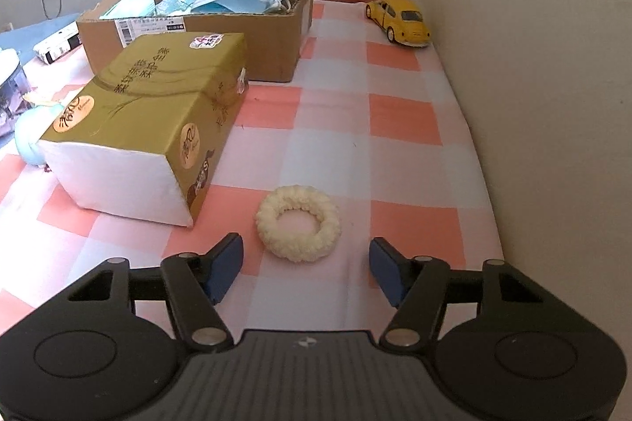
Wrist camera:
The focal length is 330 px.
If a lamp at the camera lit two equally pale objects, which would get more light, the cream fluffy scrunchie @ (295, 246) or the yellow toy car @ (397, 16)?
Answer:
the cream fluffy scrunchie
If the picture were reflected across its vertical centre line, is the cream fluffy scrunchie @ (295, 246) then to the left or right of the yellow toy car @ (397, 16)?
Answer:
right
If the image is read out row by row starting from the top, is the yellow toy car @ (397, 16) reached after the cream fluffy scrunchie @ (295, 246)?
Answer:
no
From which side of the photo should a sideways-moving cover start so that the yellow toy car @ (397, 16) stays visible longer than the cream fluffy scrunchie @ (295, 246), left or right?
Answer:
left
